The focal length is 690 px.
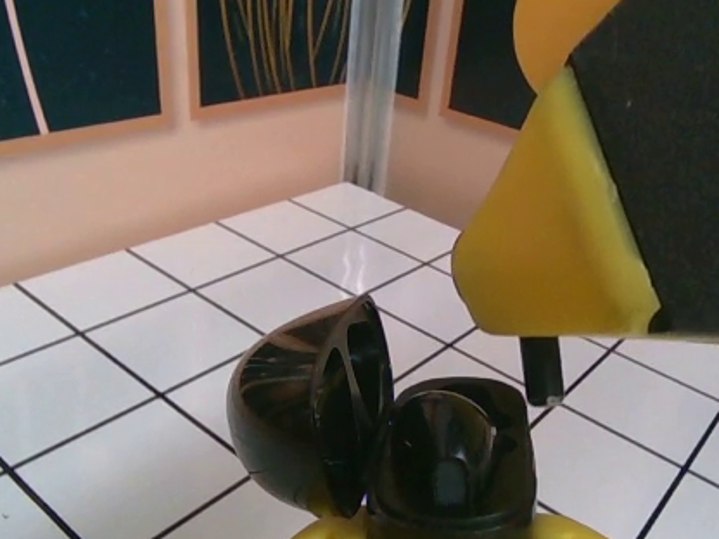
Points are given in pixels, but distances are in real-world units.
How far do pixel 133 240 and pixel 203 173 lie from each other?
9.7 centimetres

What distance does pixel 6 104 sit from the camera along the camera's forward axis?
0.547 m

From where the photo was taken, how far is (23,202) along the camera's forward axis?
582mm

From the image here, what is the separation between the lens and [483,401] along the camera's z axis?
9.0 cm

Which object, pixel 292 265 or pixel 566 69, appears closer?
pixel 566 69

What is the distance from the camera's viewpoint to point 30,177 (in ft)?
1.904

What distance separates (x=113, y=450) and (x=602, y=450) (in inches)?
12.48

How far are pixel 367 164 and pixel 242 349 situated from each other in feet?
1.331

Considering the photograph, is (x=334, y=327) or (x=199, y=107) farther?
(x=199, y=107)

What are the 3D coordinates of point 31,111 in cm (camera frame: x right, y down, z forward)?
(-25.3, -12.2, 56.5)

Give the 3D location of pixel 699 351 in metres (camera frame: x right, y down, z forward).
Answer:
(0.298, 0.071, 0.569)

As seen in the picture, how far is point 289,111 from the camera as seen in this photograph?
2.534 ft

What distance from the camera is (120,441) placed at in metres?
0.430

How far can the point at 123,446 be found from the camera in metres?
0.427

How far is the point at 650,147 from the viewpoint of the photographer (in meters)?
0.075

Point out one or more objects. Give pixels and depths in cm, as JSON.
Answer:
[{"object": "black charging case", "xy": [448, 500], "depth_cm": 7.5}]

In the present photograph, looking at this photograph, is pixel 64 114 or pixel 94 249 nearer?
pixel 64 114

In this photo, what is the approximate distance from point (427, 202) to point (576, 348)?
33.5 centimetres
